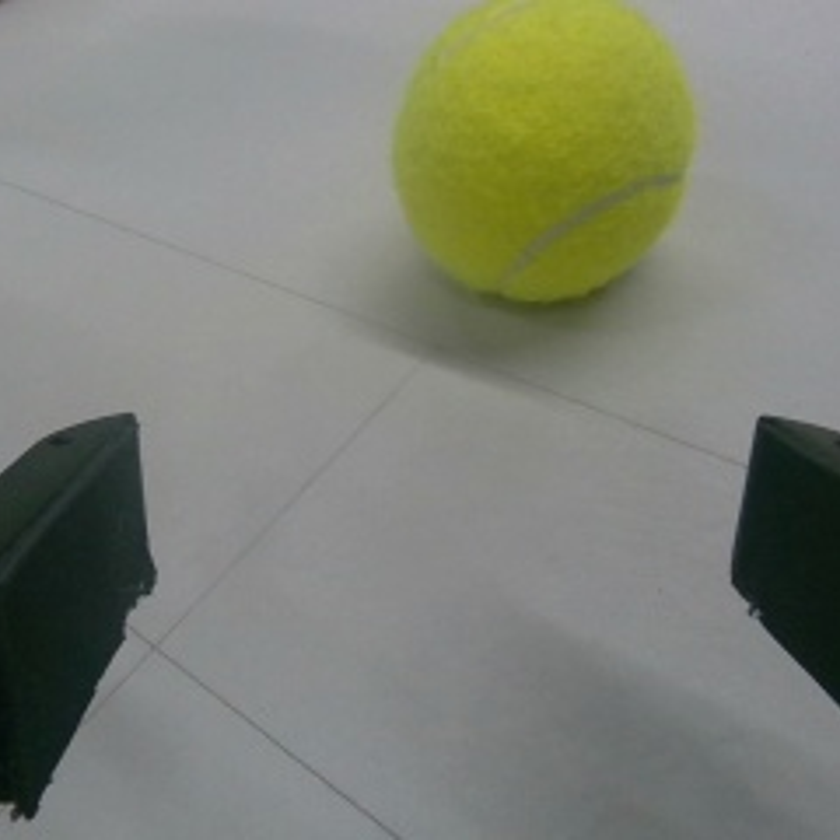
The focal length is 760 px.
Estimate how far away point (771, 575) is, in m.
0.088
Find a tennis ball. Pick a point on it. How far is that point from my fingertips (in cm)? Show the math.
Where the fingertips would meet: pixel (429, 463), depth ≈ 11.2 cm
Tennis ball: pixel (544, 145), depth ≈ 14.5 cm
Forward = object depth - fingertip depth = 14.5 - 11.2 = 3.3 cm
Right of the fingertips ≈ 2.5 cm
Down from the fingertips ≈ -5.9 cm
Distance = √(forward² + right² + down²) = √(3.3² + 2.5² + (-5.9)²) = 7.2 cm
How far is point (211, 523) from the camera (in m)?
0.155
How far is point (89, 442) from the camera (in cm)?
8.7
